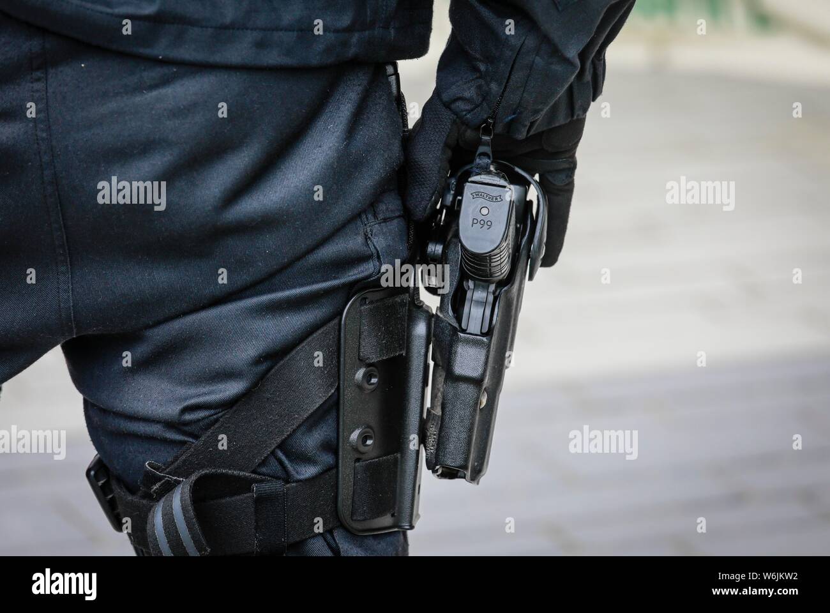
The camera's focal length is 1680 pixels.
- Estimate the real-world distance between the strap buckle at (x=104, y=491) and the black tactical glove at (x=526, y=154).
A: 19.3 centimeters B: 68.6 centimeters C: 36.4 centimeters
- C: 36.4 centimeters
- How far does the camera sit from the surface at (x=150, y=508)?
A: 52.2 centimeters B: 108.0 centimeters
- B: 108.0 centimeters
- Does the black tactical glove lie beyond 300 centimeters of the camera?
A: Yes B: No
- B: No
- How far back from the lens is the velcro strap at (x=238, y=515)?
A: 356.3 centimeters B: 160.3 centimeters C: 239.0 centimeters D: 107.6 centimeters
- D: 107.6 centimeters
